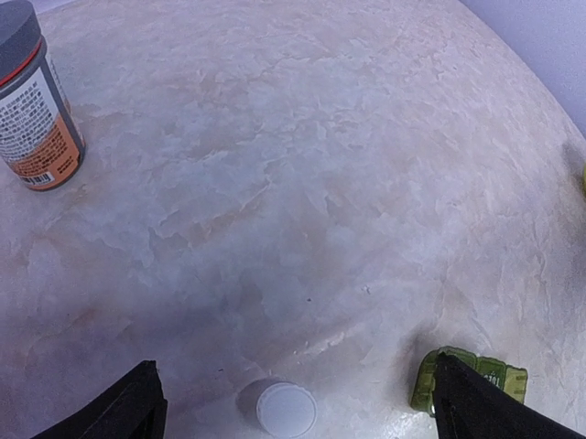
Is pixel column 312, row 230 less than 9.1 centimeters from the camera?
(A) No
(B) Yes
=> A
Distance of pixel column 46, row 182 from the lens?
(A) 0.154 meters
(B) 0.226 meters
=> A
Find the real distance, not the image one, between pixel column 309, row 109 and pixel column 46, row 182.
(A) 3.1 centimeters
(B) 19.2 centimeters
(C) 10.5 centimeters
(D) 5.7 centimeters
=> B
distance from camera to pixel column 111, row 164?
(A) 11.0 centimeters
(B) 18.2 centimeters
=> B
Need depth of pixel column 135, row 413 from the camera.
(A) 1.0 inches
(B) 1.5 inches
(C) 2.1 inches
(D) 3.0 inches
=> D
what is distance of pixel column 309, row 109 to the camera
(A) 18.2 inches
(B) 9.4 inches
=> B
